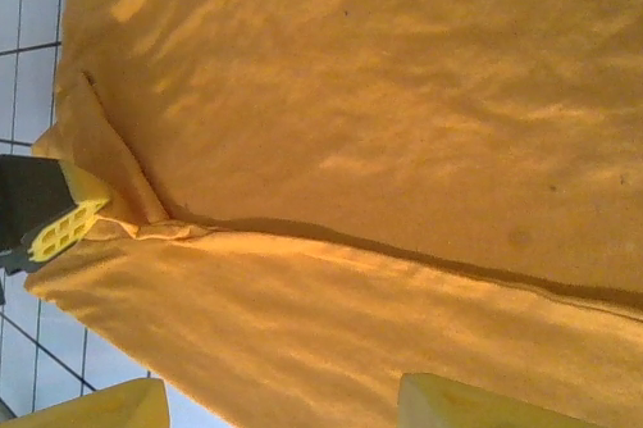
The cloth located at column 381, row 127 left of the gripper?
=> no
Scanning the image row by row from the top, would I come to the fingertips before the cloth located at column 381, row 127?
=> no
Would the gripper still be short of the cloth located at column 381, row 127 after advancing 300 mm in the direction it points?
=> no
